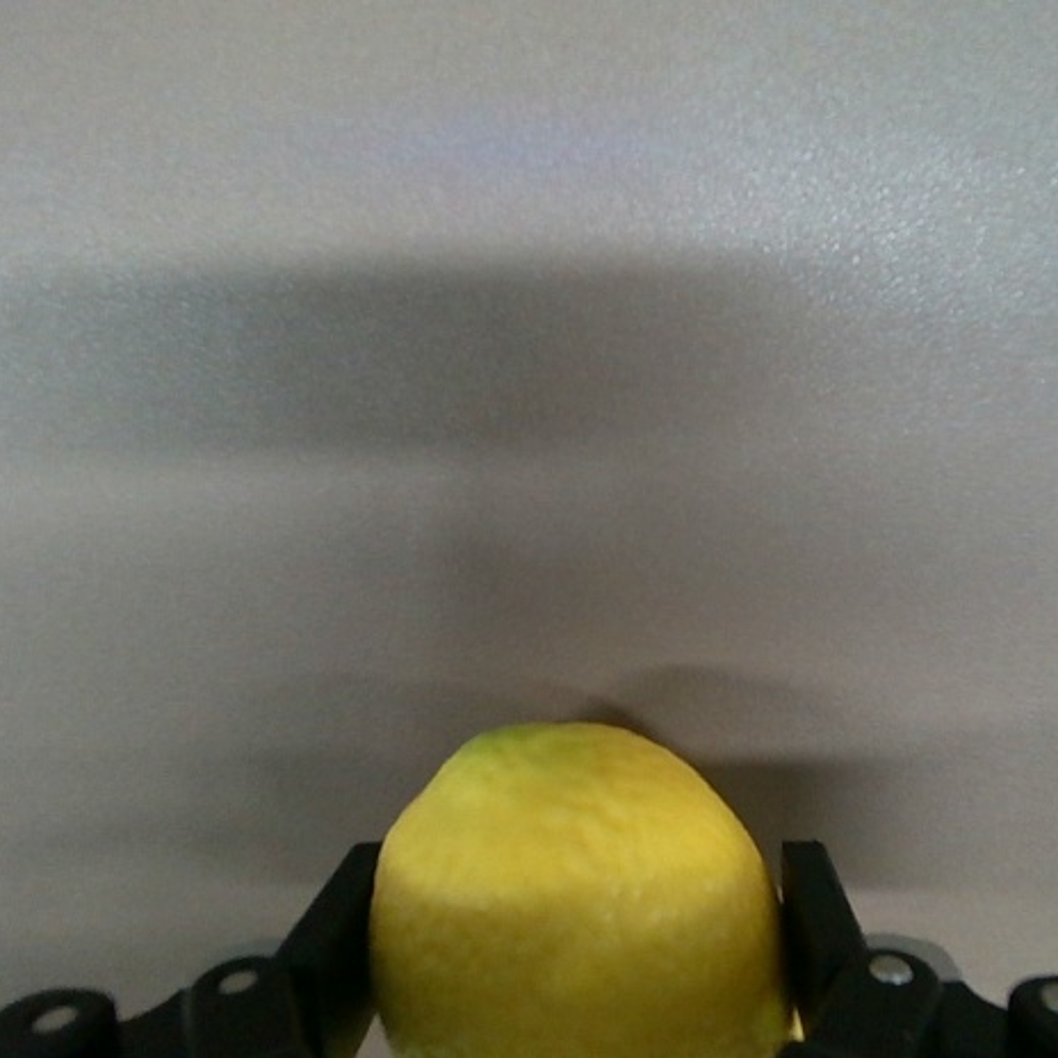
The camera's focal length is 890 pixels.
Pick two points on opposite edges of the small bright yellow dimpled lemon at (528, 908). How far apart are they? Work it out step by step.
Physical size ~ 5.9 cm
Opposite edges: (372, 908), (776, 908)
Apparent size = 776 - 372 = 404 px
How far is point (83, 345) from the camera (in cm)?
14.7
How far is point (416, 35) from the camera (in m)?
0.13
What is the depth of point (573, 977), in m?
0.11
